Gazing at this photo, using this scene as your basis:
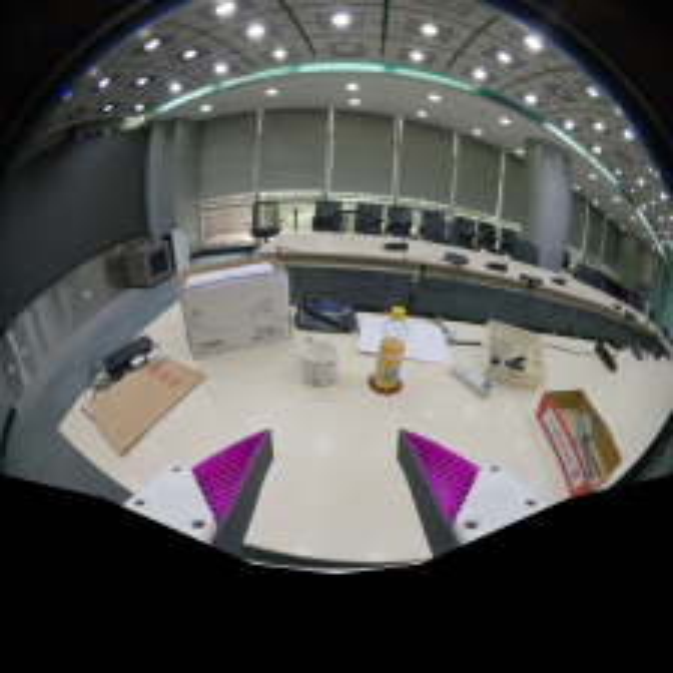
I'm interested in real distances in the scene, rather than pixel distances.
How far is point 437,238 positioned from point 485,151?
9.386 feet

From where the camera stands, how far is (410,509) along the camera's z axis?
37.5cm

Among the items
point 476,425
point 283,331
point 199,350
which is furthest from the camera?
point 283,331

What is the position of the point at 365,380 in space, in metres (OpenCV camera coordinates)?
(0.074, 0.116, 0.679)

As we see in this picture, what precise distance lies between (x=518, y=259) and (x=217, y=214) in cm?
546.1

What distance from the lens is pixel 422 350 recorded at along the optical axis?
0.795 metres

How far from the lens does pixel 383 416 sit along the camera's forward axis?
1.890ft

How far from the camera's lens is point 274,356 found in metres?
0.752

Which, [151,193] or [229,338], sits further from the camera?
[151,193]

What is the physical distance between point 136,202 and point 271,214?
2.701m

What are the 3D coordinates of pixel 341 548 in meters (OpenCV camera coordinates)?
(0.007, 0.337, 0.312)

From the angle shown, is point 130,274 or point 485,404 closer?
point 485,404

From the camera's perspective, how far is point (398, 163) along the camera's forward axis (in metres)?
4.433

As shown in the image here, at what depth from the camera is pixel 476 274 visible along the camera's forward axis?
181.0 centimetres

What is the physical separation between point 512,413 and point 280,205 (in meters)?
5.277

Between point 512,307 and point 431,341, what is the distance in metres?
2.234

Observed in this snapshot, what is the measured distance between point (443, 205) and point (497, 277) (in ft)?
13.453

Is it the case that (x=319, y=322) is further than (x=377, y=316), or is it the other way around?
(x=377, y=316)

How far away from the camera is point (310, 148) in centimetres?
414.9

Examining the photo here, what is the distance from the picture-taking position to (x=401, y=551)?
11.88 inches

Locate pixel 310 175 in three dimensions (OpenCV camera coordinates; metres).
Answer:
(-0.509, -3.147, 4.467)

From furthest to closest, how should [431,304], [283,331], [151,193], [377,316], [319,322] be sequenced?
[151,193]
[431,304]
[377,316]
[319,322]
[283,331]

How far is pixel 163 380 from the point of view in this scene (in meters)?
0.611
